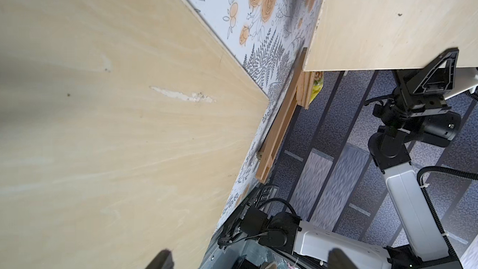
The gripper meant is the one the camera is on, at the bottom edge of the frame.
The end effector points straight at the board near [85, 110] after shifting seven centimetres to the left and four centimetres up.
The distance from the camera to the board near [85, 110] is eleven centimetres.
